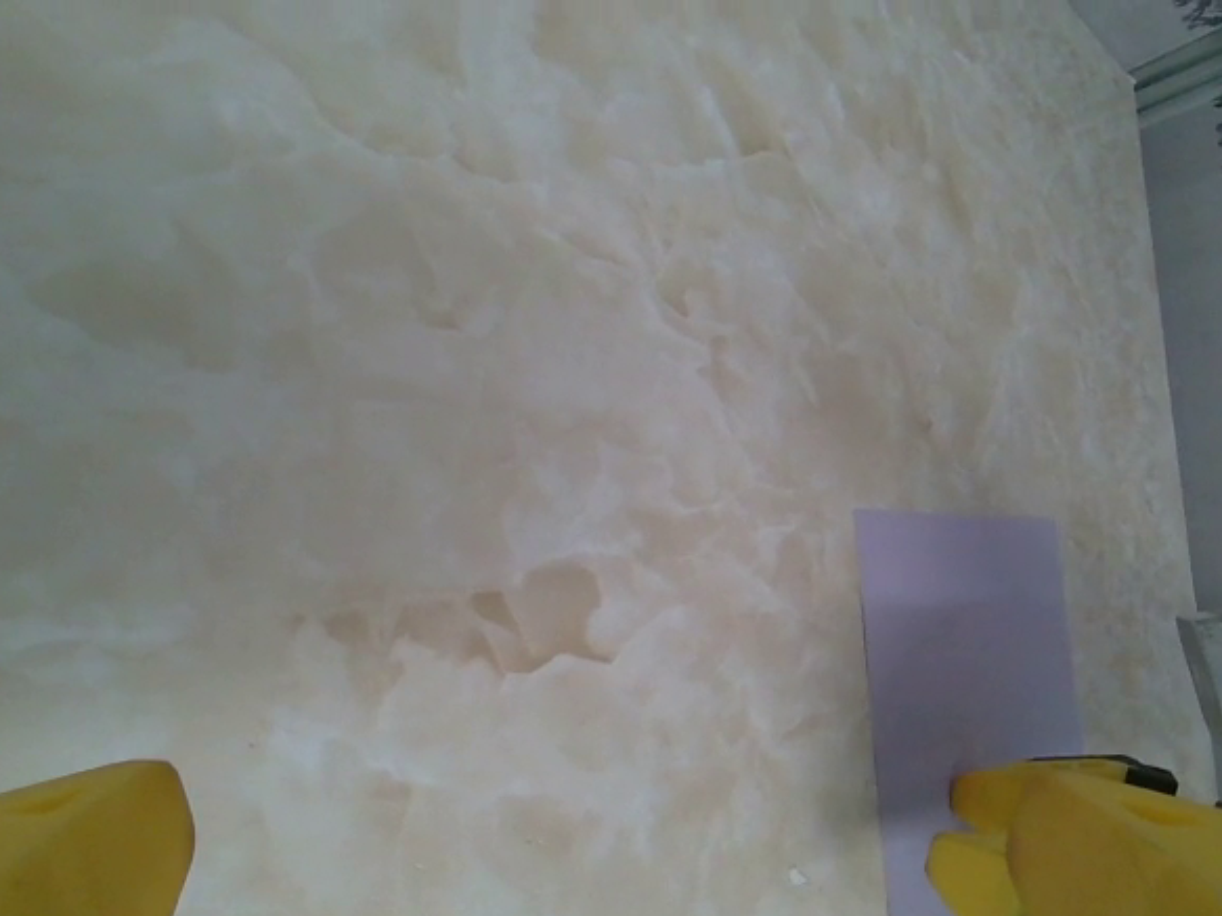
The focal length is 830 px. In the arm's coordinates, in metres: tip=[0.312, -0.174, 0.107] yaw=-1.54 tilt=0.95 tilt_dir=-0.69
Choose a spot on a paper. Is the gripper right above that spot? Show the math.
Paper: at (963, 592)
Spot straight below the gripper: (273, 753)
Gap right in the image: about 0.291 m
Gap up in the image: about 0.054 m
Image right, in the arm's axes = (cos(yaw), sin(yaw)) = (cos(-1.54), sin(-1.54)) = (0.031, -1.000)
Image up, in the arm's axes = (-sin(yaw), cos(yaw)) = (1.000, 0.031)
Move = gap right * image right + gap up * image up = 0.291 * (0.031, -1.000) + 0.054 * (1.000, 0.031) = (0.063, -0.289) m
Target = tip + move = (0.312, -0.174) + (0.063, -0.289) = (0.375, -0.463) m
Distance to move = sqrt(0.063^2 + (-0.289)^2) = 0.296 m
Lined up (within 0.02 m)? 0.296 >= 0.02, so no
